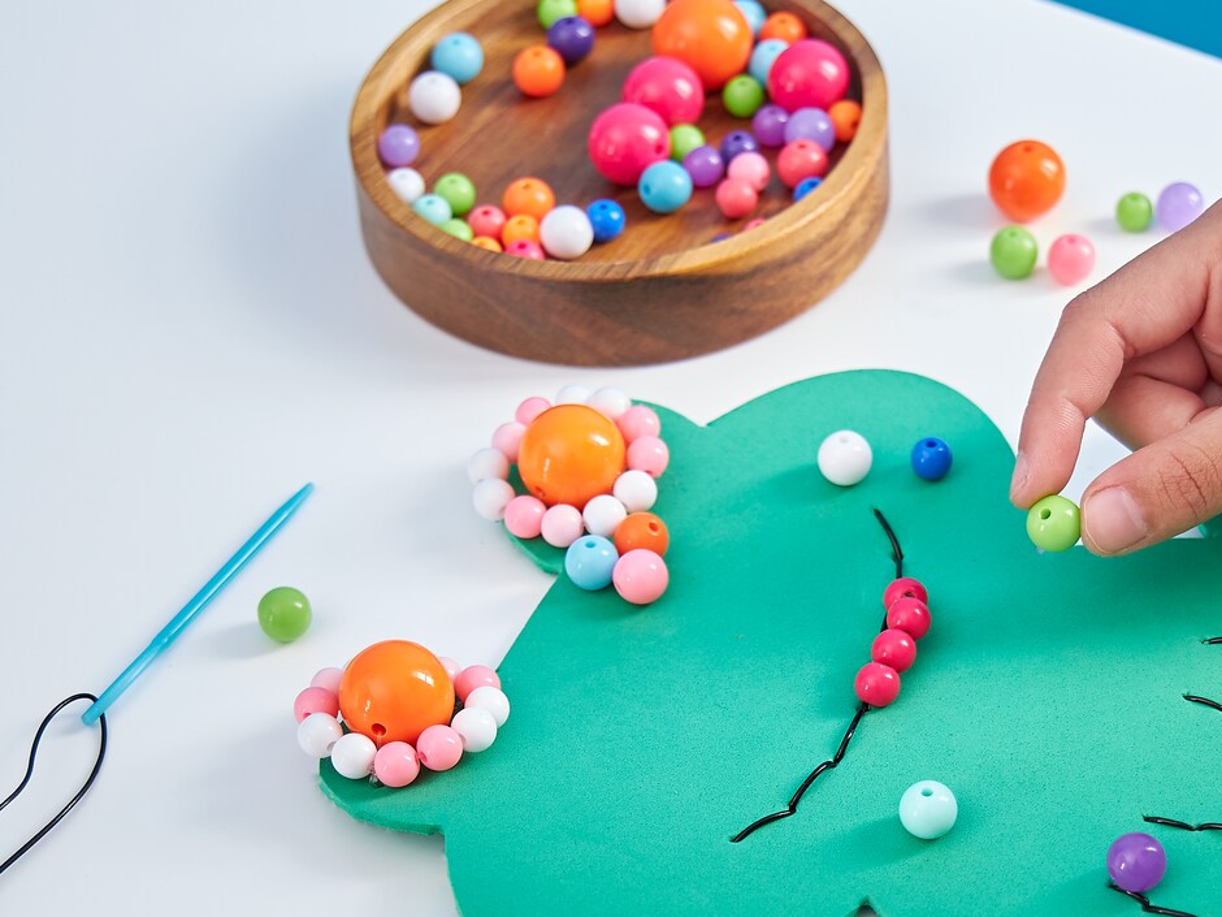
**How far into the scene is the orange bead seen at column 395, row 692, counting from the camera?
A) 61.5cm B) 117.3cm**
A

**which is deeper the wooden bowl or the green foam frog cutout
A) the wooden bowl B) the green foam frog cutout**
A

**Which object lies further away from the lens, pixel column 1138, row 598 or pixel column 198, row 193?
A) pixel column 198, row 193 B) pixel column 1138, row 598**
A

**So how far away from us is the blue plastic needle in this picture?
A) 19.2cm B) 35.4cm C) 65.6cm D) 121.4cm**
C

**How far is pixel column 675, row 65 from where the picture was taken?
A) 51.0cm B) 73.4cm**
B

